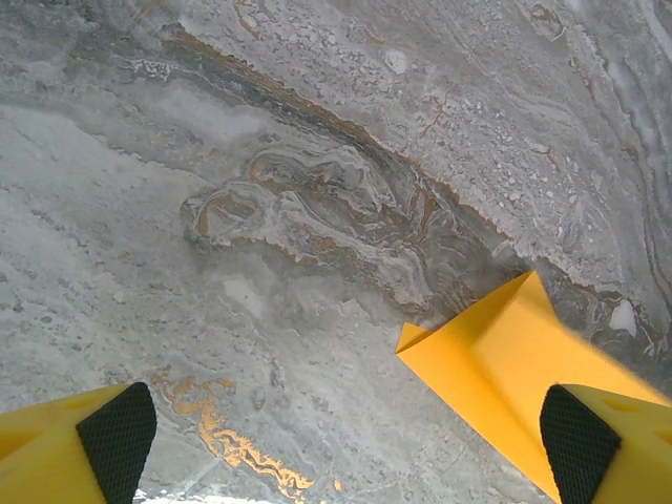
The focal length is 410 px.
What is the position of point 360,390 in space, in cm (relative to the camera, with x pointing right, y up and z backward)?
(0.8, -5.4, -16.3)

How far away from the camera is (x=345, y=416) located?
0.526ft

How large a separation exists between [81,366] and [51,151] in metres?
0.068

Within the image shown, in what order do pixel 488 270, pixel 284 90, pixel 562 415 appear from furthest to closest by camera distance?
pixel 488 270
pixel 284 90
pixel 562 415

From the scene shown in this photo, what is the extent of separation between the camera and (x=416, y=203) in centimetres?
17.5

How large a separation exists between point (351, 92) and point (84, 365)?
137 mm

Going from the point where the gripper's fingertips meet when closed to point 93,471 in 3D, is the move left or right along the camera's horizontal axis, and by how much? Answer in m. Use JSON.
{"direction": "left", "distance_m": 0.046}

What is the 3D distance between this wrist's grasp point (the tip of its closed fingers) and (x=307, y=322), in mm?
65

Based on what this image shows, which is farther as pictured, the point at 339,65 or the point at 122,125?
the point at 339,65

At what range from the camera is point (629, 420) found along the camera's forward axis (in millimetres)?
72

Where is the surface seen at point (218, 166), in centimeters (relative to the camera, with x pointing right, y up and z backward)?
(-4.3, 3.1, -14.6)

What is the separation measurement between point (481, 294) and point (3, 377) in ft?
0.581

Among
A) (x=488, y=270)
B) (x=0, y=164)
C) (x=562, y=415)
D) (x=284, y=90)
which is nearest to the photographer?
(x=562, y=415)

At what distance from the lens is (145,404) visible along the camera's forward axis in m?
0.092

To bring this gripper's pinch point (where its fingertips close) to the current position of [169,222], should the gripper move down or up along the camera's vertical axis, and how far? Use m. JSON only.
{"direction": "up", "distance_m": 0.045}

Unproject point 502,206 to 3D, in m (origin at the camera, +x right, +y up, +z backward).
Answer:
(0.075, 0.022, -0.192)

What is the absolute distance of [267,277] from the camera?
151mm

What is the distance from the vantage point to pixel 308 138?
0.521 ft

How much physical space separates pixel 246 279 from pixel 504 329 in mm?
118

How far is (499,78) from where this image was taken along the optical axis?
0.194 metres

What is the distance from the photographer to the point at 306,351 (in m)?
0.155

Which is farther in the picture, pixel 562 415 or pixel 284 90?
pixel 284 90

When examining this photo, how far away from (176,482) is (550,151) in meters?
0.215

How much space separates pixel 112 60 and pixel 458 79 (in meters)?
0.139

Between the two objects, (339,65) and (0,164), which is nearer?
(0,164)

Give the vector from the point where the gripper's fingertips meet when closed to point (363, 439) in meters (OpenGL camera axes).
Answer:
(0.008, -0.039, -0.070)

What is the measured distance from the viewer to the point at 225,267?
146mm
